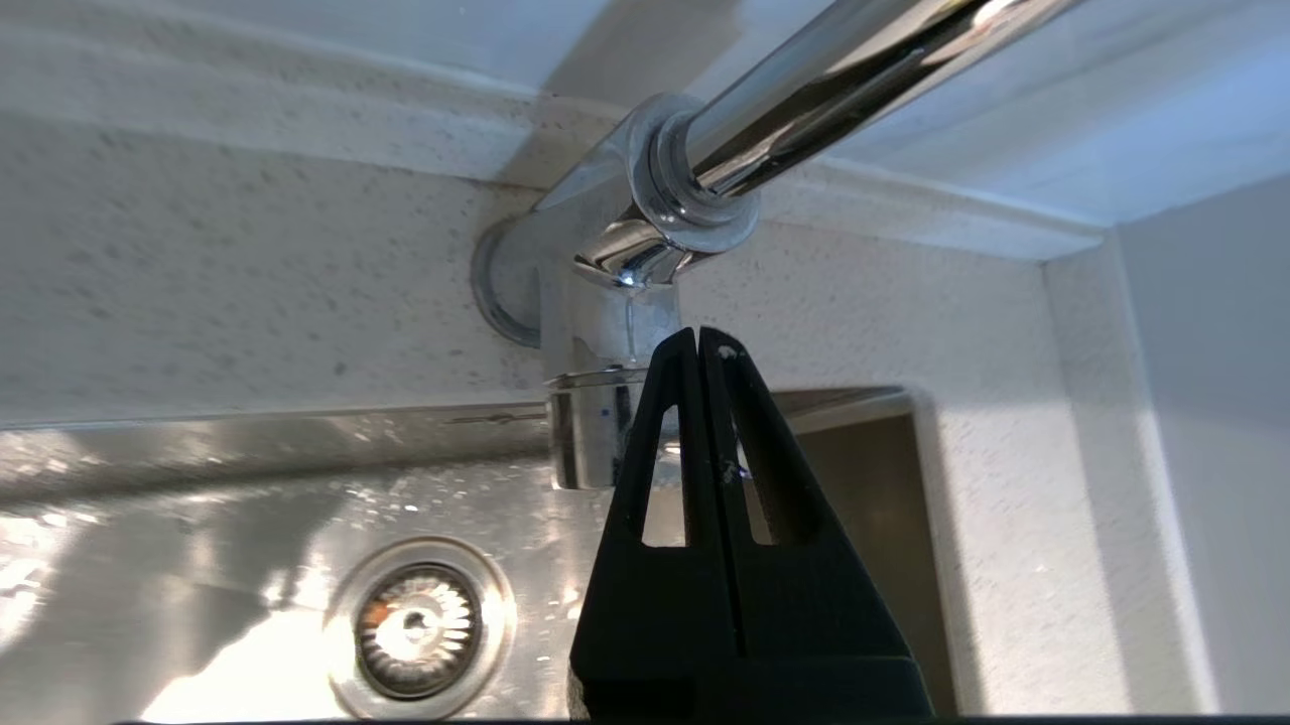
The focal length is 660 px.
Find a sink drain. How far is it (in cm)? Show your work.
Position in the image: (423, 610)
Edge pixels: (326, 628), (512, 628)
Span in the image = 512 − 326 = 186 px
True span ≈ 11.6 cm
Depth = focal length × true span ÷ span in the image = 660 × 11.6 ÷ 186 = 41.2 cm
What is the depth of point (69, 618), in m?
0.350
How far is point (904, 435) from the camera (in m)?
0.391
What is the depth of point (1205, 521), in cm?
41.3
